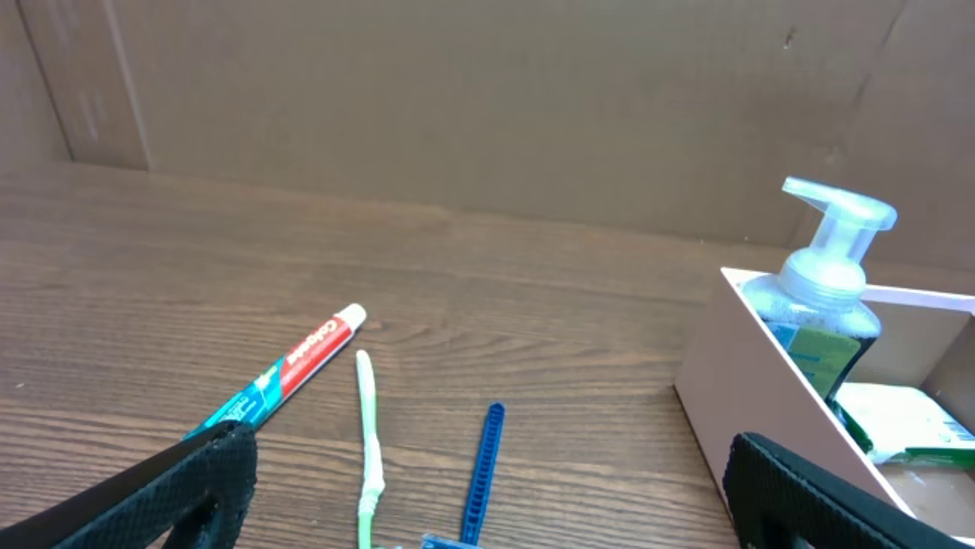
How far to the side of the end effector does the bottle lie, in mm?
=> 196 millimetres to the right to line up with the bottle.
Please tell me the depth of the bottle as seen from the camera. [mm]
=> Somewhere near 285 millimetres.
